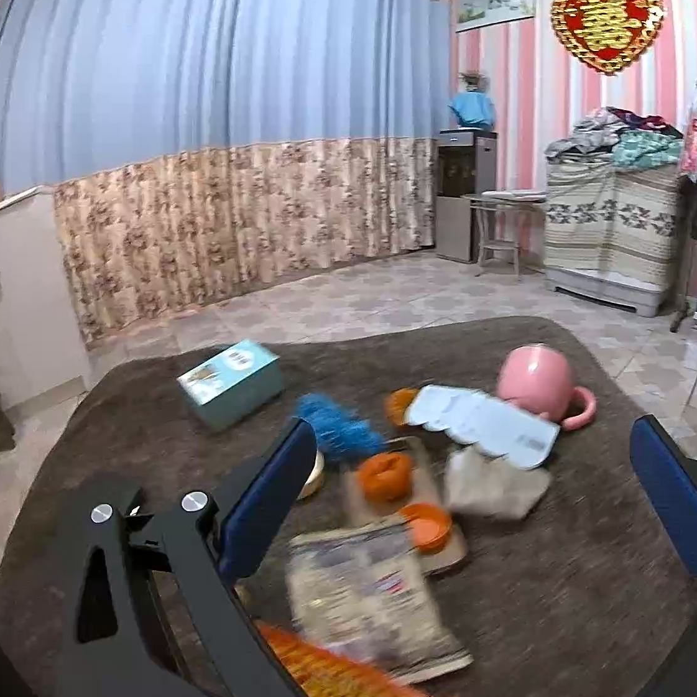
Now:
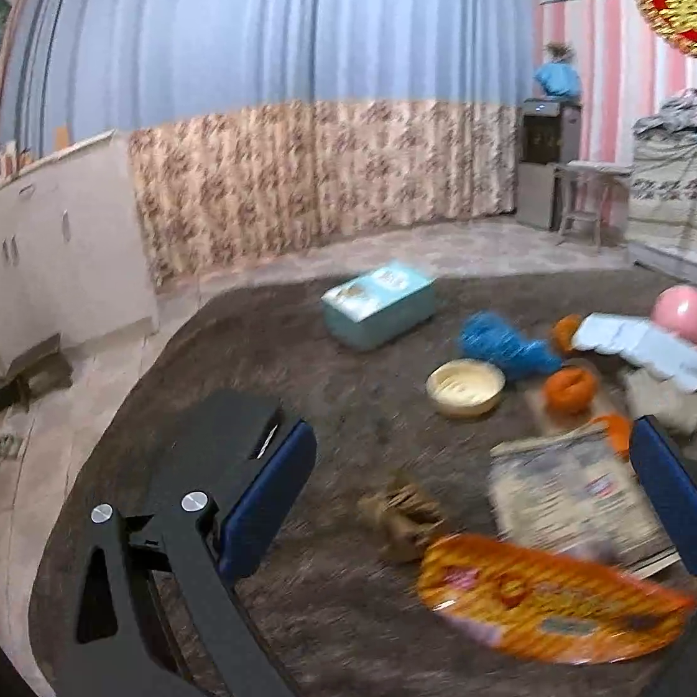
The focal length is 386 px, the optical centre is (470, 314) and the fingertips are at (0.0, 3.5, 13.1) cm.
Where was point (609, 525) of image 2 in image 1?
[393, 624]
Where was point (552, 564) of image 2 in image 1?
[325, 656]
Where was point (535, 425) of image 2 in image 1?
[345, 513]
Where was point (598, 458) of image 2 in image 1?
[393, 553]
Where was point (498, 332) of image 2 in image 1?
[322, 414]
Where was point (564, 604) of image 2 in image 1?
[343, 691]
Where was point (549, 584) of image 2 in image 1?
[327, 672]
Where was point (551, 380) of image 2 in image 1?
[364, 465]
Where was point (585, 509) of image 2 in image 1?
[371, 605]
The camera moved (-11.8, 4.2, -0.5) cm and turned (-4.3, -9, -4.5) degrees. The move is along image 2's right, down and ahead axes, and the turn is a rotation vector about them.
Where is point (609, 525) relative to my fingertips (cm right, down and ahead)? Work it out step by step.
Same point in image 1: (393, 624)
Lens distortion: too large to triangulate
Estimated depth ≈ 19.9 cm
Right of the camera ≈ 8.5 cm
Down from the camera ≈ 12.9 cm
Offset = (right, down, depth) - fingertips = (8.5, 12.9, 19.9) - (0.0, 3.5, 13.1) = (8.5, 9.4, 6.8) cm
Would closing now pinch that exact spot? no
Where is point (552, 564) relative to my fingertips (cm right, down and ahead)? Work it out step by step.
Same point in image 1: (325, 656)
Lens distortion: too large to triangulate
Estimated depth ≈ 17.2 cm
Right of the camera ≈ 4.4 cm
Down from the camera ≈ 13.5 cm
Offset = (right, down, depth) - fingertips = (4.4, 13.5, 17.2) - (0.0, 3.5, 13.1) = (4.4, 10.0, 4.1) cm
Would closing now pinch that exact spot? no
